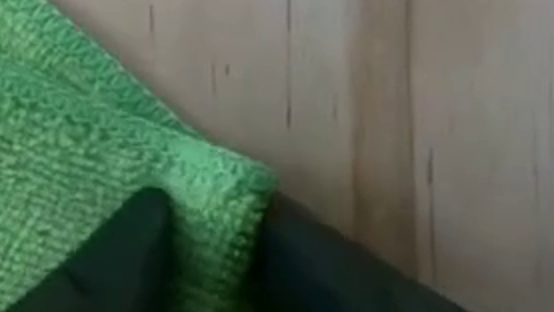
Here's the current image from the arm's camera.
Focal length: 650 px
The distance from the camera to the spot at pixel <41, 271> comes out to eleven centimetres.
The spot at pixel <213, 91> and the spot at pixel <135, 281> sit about five centimetres from each other.
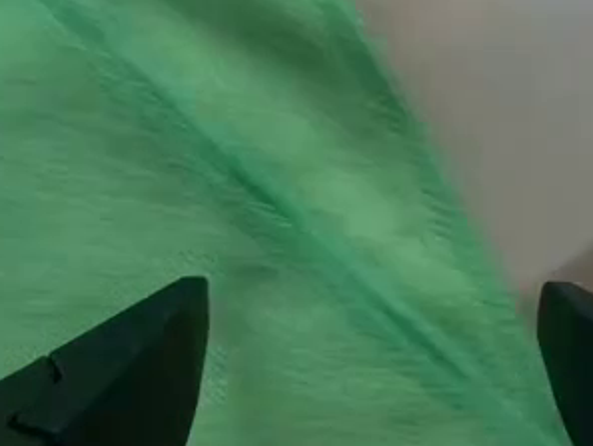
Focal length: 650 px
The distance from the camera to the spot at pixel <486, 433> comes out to thirteen centimetres.
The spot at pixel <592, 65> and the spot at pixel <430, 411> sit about eight centimetres from each other.
